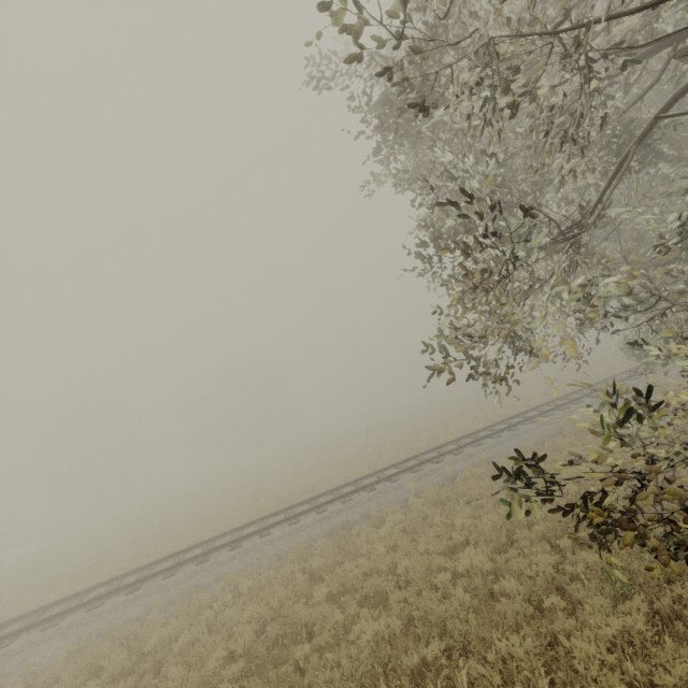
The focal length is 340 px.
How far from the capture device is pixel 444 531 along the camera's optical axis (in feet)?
29.9

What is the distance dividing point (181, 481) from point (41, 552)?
25.8 metres

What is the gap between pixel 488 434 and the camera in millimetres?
16094

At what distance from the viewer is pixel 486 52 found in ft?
11.5

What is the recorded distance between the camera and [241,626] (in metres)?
7.46

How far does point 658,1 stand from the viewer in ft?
8.79

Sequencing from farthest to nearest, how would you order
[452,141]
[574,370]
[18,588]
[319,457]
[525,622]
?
1. [574,370]
2. [319,457]
3. [18,588]
4. [452,141]
5. [525,622]

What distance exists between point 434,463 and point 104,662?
11817mm

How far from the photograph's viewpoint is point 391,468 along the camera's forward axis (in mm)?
16125

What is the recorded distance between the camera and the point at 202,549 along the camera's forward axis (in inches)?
512

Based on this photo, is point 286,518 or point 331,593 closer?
point 331,593

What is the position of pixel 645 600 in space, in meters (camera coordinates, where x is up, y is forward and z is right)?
(-3.76, 5.05, 4.43)

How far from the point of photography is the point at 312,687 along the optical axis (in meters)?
5.63

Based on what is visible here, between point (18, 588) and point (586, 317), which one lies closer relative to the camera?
point (586, 317)

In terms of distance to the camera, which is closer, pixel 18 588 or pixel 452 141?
pixel 452 141

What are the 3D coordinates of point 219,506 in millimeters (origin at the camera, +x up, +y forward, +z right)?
(-10808, 22828, -8240)

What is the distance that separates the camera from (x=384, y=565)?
319 inches

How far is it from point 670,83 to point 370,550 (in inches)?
489

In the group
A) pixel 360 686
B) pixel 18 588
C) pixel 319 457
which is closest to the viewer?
pixel 360 686
